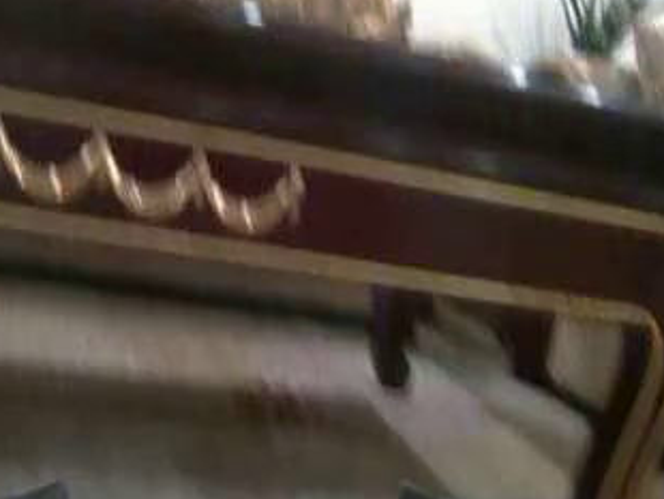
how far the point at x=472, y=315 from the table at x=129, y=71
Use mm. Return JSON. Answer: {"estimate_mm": 1878}
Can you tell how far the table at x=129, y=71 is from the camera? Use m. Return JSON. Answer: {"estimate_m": 0.715}
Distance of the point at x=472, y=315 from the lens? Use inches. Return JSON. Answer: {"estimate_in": 96.2}
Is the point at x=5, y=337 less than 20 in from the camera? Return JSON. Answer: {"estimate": false}
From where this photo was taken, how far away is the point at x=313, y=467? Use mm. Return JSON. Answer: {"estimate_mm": 1187}
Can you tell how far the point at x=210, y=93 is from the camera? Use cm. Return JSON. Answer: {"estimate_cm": 74.8}
